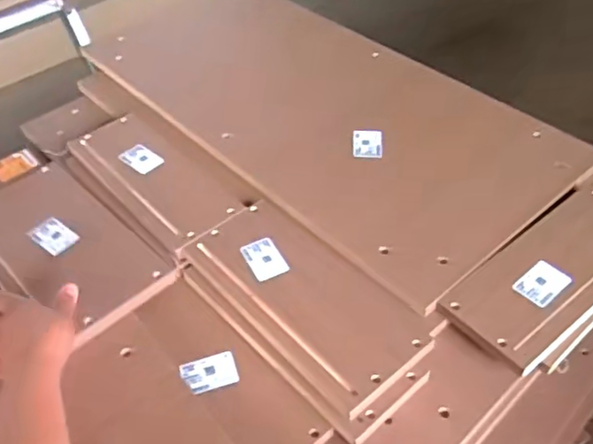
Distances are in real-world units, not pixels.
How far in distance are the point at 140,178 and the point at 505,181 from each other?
0.50 m

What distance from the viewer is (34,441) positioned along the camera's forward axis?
16.64 inches

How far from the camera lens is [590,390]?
32.59 inches

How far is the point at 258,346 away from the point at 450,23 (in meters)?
2.20

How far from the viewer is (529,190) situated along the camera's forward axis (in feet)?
2.56

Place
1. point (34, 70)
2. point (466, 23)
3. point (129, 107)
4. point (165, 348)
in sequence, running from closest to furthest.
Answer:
point (165, 348)
point (129, 107)
point (34, 70)
point (466, 23)

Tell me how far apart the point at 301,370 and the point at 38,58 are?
2.06 m

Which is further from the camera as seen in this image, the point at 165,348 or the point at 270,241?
the point at 270,241

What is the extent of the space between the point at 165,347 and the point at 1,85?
6.431ft

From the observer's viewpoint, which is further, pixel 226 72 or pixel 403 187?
pixel 226 72

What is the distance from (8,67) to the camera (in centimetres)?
220.7

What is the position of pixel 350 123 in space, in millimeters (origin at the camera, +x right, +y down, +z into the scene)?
(80, -147, 886)

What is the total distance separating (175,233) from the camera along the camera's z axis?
745mm

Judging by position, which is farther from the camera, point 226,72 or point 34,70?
point 34,70

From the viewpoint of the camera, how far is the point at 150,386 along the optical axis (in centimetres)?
62.2

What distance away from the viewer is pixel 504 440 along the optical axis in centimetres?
78.0

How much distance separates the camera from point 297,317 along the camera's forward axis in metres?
0.66

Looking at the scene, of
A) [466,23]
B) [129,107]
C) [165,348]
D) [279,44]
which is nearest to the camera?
[165,348]

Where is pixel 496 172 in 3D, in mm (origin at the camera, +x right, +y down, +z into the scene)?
(271, -66, 810)

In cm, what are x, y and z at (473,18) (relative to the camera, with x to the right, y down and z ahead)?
(72.6, -83.5, 246.4)

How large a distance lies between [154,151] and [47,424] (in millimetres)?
481

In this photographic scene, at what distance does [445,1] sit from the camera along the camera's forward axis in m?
2.50

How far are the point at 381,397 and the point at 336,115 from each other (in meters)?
0.46
